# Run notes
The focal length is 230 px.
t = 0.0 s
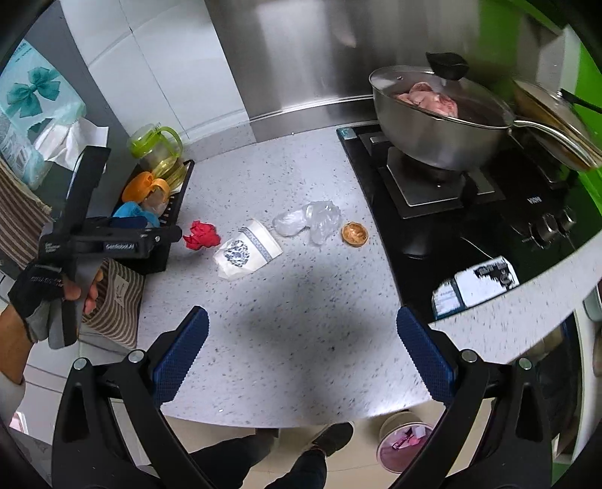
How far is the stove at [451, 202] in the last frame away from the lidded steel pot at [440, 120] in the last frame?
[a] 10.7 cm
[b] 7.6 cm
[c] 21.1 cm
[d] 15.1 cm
d
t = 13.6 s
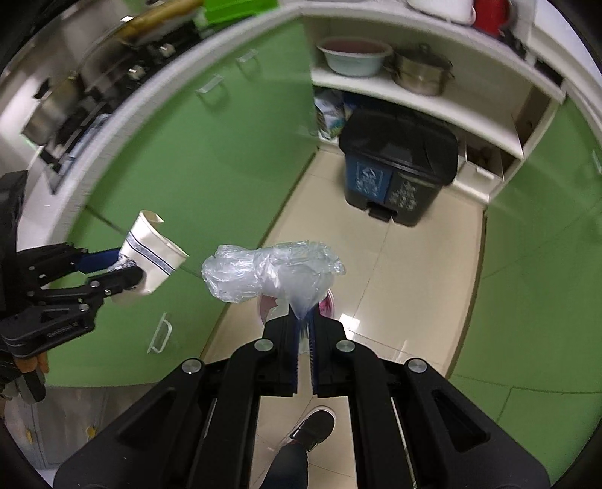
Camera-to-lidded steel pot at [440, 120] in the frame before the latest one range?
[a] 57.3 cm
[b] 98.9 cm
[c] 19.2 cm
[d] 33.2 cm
c
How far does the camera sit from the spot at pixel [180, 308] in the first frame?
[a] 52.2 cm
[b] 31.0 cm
b
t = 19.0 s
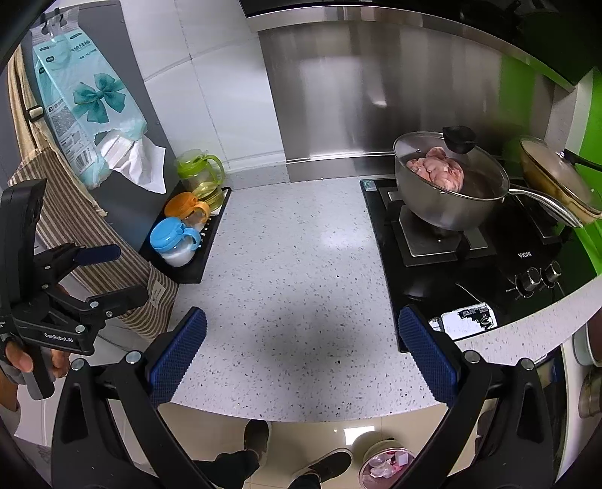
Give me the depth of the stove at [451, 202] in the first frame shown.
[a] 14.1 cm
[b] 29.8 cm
b
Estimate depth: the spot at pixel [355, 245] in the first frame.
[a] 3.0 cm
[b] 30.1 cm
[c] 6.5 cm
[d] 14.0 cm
b
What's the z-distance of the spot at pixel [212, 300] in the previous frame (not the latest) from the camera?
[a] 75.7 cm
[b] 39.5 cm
a
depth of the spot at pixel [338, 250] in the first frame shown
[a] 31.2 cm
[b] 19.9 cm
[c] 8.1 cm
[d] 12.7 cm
a
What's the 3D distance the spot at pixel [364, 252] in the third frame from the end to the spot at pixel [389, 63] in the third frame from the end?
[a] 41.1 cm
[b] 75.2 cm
a
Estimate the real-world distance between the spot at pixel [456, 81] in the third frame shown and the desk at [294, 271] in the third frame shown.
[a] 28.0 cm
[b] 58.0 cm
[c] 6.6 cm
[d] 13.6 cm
b
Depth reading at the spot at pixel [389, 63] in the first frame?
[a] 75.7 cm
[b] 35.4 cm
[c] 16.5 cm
b
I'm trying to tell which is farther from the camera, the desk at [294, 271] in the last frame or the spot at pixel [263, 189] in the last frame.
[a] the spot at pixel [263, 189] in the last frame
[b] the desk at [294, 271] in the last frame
a
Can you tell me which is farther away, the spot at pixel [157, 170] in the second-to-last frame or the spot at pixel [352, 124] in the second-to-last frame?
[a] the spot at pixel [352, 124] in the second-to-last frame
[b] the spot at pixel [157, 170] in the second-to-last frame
a
